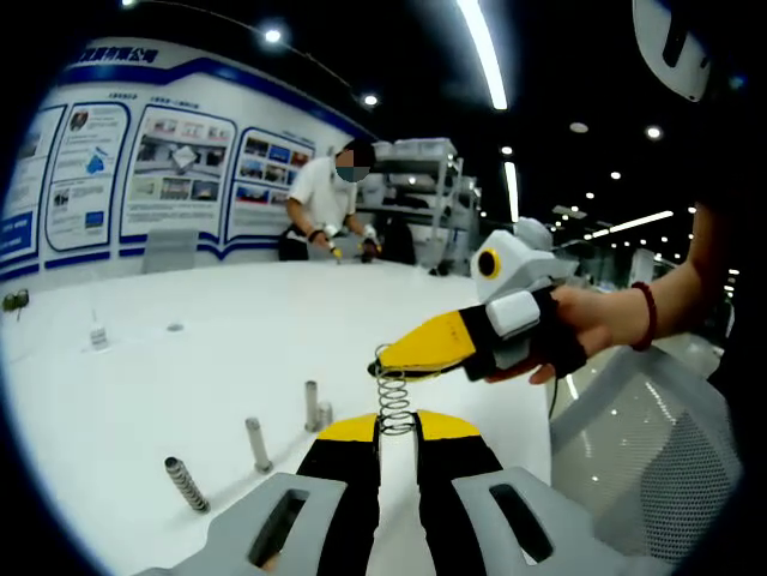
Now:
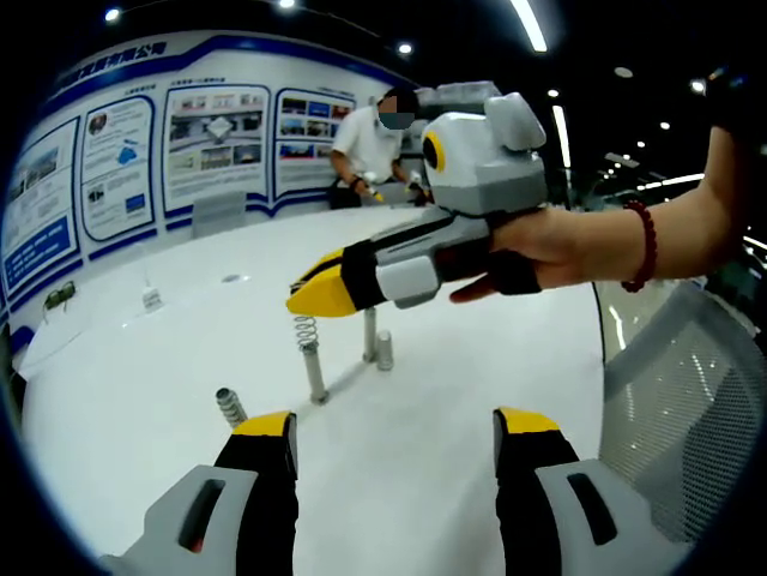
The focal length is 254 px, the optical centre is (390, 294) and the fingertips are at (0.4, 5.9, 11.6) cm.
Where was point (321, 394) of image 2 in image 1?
[265, 463]
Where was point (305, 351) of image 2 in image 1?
[247, 424]
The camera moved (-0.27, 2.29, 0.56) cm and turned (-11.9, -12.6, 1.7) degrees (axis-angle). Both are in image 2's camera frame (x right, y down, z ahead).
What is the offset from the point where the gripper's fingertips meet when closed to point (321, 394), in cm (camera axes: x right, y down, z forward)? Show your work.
Same point in image 1: (265, 463)
Lens distortion: too large to triangulate
Depth by eye ≈ 19.9 cm
Right of the camera ≈ -5.8 cm
Down from the camera ≈ 8.5 cm
Offset = (right, down, depth) - fingertips = (-5.8, 8.5, 19.9) - (0.4, 5.9, 11.6) = (-6.2, 2.6, 8.3) cm
Is that point where the fingertips would close? no
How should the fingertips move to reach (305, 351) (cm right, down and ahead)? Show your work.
Same point in image 1: (247, 424)
Lens distortion: too large to triangulate
Depth by eye ≈ 17.8 cm
Right of the camera ≈ -6.3 cm
Down from the camera ≈ 4.2 cm
Offset = (right, down, depth) - fingertips = (-6.3, 4.2, 17.8) - (0.4, 5.9, 11.6) = (-6.7, -1.7, 6.2) cm
Is that point where the fingertips would close? no
